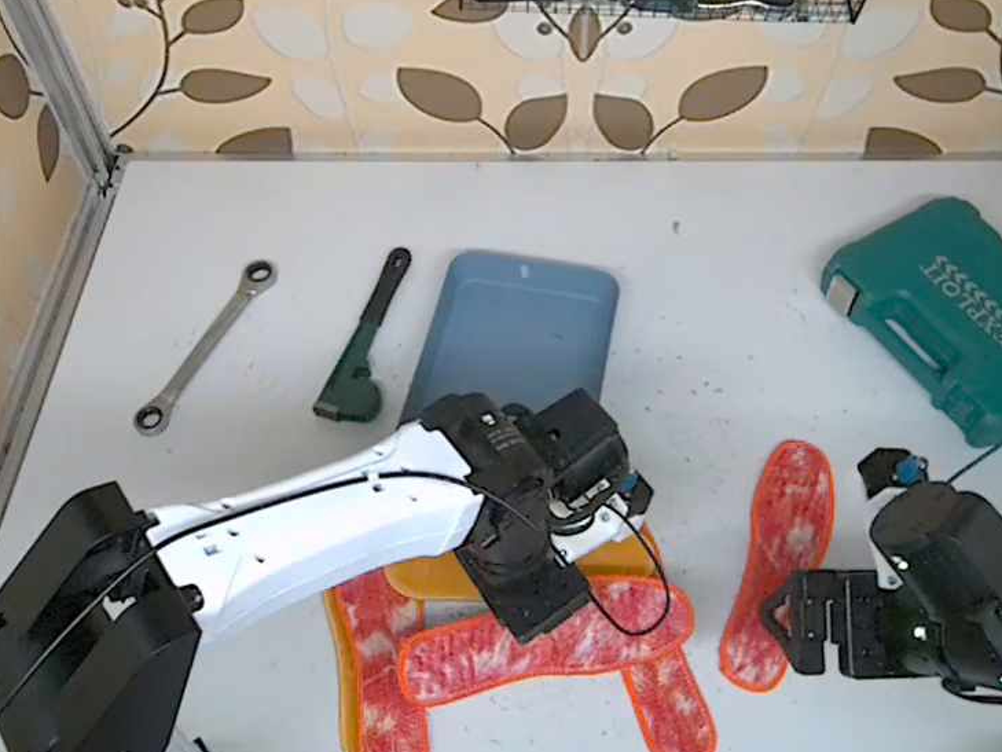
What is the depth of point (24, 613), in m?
0.466
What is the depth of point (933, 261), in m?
1.065
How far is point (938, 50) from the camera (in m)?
1.133
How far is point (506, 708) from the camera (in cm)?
83.6
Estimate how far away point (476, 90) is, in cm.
118.7
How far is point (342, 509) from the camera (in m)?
0.518
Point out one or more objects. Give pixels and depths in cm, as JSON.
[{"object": "silver combination wrench", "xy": [153, 419], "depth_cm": 100.2}, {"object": "green pipe wrench", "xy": [352, 393], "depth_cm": 101.1}, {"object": "aluminium frame", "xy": [80, 134], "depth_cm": 120.6}]
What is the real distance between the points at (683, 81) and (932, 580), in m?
0.723
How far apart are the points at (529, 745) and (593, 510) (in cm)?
26.8
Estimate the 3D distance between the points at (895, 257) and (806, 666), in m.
0.534
